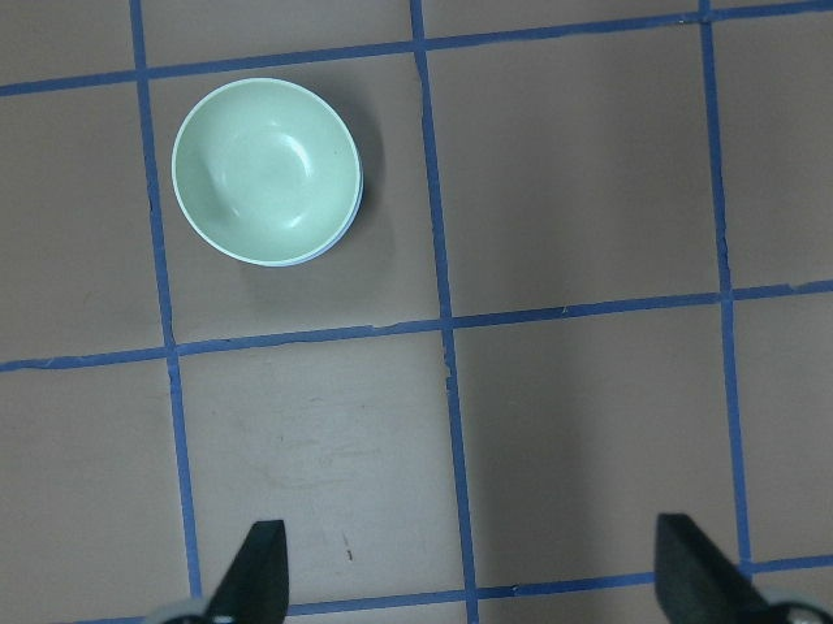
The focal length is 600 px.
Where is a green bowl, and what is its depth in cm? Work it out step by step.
Pixel: (264, 159)
Opposite edges: (203, 236), (331, 108)
Apparent size = √((331 - 203)² + (236 - 108)²) = 181 px
True size ≈ 14.0 cm
Depth = focal length · true size / apparent size = 600 · 14.0 / 181 = 46.4 cm
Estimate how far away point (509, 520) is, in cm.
52.8
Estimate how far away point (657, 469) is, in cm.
52.3
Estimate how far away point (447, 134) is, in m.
0.52
